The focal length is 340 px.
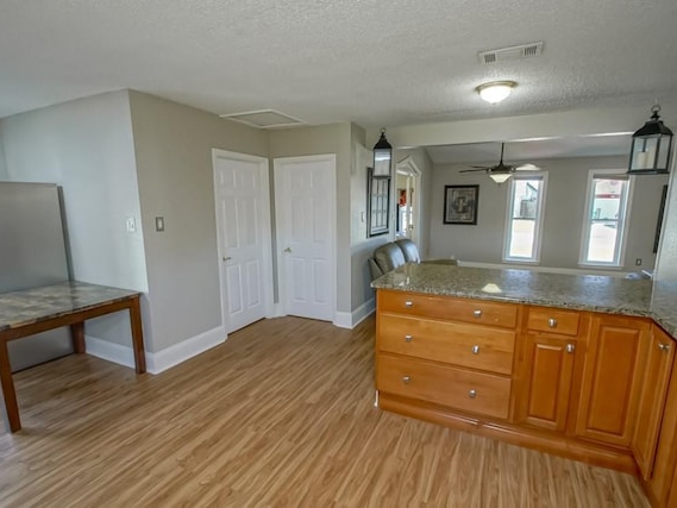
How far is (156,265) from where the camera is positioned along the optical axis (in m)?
2.96

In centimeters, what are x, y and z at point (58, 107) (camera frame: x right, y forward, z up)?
(-255, 315, 134)

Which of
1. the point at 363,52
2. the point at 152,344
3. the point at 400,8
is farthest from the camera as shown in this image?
the point at 152,344

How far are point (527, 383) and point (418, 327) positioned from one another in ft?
2.39

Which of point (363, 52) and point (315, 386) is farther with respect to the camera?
point (315, 386)

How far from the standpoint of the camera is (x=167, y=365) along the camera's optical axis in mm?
3103

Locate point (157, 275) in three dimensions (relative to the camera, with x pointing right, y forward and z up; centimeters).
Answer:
(-157, 297, -19)

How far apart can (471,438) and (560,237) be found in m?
5.71

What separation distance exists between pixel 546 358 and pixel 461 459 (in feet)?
2.60

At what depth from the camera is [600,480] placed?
181 centimetres

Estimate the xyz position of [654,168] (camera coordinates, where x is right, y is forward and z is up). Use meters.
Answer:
(2.23, 2.29, 0.60)

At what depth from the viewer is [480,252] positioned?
7.18 meters

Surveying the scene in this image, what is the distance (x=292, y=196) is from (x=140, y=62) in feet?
7.23

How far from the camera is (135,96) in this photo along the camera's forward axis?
272 centimetres

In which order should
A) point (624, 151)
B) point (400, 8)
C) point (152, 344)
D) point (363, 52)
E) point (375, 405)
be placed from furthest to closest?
point (624, 151) > point (152, 344) > point (375, 405) > point (363, 52) > point (400, 8)

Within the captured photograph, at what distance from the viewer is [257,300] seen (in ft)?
14.0

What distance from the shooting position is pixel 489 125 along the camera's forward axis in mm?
3675

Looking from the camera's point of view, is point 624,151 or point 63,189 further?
point 624,151

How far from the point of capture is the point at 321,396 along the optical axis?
2.66m

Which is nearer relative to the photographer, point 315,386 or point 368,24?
point 368,24

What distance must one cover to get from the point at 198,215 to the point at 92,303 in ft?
3.74

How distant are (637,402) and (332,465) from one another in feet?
5.64

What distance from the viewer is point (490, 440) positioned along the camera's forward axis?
7.03 ft
